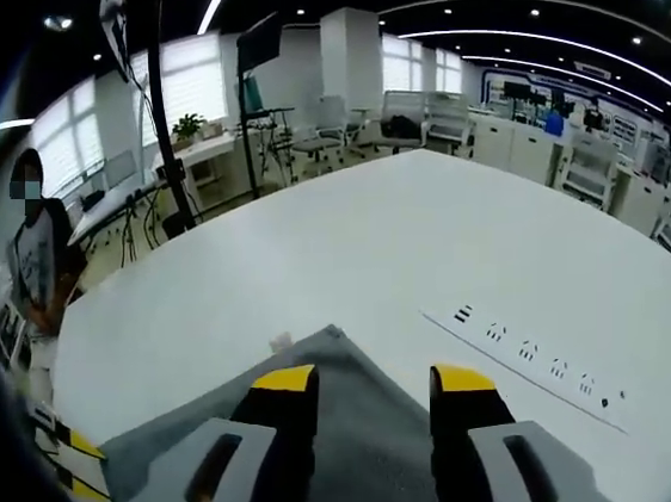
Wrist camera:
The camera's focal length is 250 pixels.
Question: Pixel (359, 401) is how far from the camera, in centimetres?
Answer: It's roughly 18.5 cm from the lens.

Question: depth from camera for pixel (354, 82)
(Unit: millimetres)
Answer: Roughly 3423 mm.

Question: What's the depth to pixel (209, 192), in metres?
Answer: About 3.083 m.

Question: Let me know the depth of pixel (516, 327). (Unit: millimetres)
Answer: Somewhere near 212 mm.

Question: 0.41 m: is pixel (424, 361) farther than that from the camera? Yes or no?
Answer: No

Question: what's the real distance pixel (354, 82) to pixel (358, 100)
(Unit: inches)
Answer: Roughly 13.1 in.

